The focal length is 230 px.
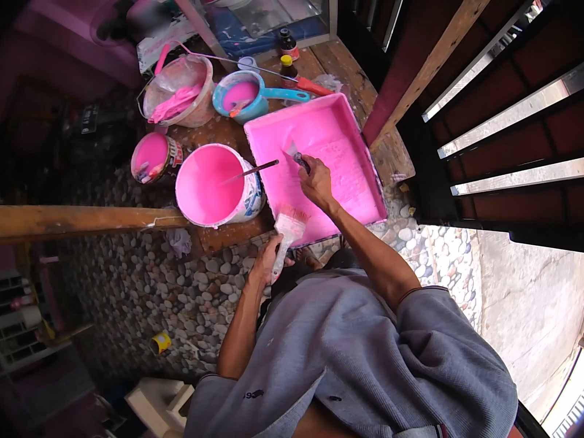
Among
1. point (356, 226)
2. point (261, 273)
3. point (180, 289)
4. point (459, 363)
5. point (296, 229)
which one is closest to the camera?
point (459, 363)

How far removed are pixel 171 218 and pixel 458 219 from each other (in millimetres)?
1075

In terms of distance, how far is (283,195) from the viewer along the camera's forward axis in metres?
0.571

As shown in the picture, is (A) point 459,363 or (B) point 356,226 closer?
(A) point 459,363

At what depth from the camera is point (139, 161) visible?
1.768 ft

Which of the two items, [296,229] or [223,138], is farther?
[223,138]

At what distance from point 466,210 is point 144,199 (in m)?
2.143

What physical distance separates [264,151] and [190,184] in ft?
0.704

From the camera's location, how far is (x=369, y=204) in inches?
21.70

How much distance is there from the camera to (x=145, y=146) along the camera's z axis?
21.18 inches

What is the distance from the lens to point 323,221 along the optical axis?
0.564m

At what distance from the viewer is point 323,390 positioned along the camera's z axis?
0.192m

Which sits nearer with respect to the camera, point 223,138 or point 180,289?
point 223,138

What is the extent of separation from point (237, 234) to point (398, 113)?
515 mm

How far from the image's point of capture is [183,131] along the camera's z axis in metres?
0.664

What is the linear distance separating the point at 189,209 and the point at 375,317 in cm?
43.9

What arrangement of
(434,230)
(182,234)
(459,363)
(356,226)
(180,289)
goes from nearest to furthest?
1. (459,363)
2. (356,226)
3. (182,234)
4. (434,230)
5. (180,289)

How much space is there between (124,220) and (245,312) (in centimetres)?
30.3

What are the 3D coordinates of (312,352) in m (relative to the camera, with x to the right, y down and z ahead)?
(0.026, 0.172, 0.253)

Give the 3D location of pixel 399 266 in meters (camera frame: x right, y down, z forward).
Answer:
(0.180, 0.078, 0.341)

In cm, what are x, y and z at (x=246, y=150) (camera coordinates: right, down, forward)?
(-13.6, -20.3, 63.4)

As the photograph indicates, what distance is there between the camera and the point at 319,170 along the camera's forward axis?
0.460 m

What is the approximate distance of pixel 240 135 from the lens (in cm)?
63.5
